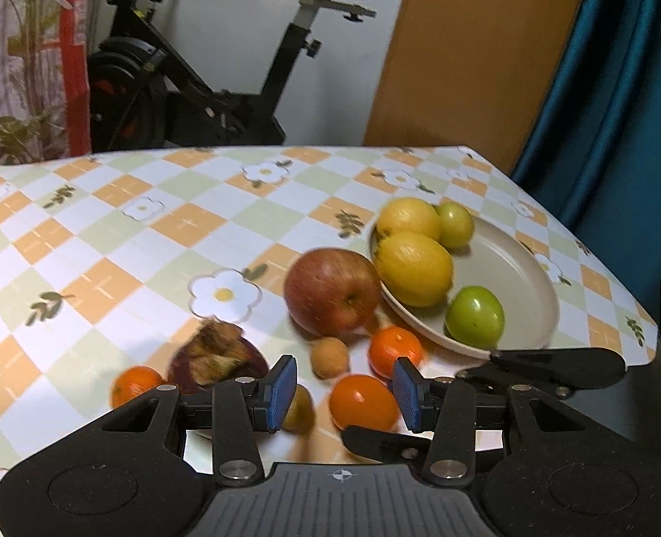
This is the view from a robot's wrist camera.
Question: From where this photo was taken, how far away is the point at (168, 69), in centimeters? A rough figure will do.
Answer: 87

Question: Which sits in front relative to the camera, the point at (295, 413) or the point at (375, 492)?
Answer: point at (375, 492)

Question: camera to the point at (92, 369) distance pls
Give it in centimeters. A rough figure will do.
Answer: 19

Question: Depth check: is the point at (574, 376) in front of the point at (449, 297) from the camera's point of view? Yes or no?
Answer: yes

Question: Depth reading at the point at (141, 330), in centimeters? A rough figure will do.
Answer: 22

